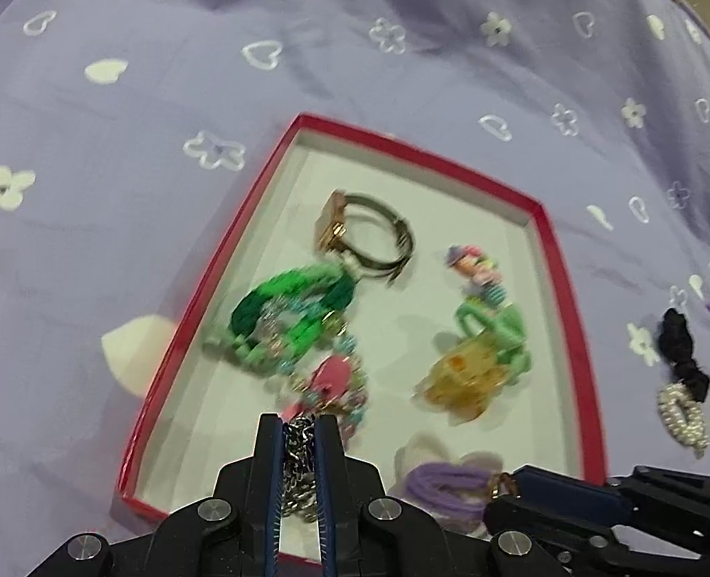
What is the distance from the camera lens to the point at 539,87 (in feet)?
1.49

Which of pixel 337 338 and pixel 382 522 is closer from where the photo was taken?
pixel 382 522

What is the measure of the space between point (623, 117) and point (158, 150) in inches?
22.94

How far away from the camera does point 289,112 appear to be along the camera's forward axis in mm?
321

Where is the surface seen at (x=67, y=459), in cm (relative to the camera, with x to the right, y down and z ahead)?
(-10.8, 6.4, 12.4)

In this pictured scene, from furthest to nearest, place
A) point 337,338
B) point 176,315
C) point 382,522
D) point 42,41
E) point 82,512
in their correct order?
point 42,41
point 337,338
point 176,315
point 82,512
point 382,522

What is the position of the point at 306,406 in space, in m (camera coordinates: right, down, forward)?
(-0.020, 0.049, 0.170)

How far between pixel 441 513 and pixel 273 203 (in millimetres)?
200

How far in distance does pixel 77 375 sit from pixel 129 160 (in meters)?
0.15

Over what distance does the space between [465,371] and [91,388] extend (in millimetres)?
167

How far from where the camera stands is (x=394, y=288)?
0.25 m

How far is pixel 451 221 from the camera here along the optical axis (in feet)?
1.03

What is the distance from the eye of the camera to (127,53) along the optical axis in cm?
29.5

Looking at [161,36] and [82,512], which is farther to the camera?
[161,36]

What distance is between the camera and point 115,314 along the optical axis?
0.17m

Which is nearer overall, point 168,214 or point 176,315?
point 176,315

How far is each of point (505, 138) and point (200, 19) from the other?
327 millimetres

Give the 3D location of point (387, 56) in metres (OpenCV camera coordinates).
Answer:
(0.041, -0.239, 0.392)

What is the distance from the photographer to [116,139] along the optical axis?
23.9cm

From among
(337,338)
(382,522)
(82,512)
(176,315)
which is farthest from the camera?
(337,338)

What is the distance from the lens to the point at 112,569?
2.17 inches

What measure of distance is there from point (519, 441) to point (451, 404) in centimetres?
4.6

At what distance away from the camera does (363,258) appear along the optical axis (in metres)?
0.24
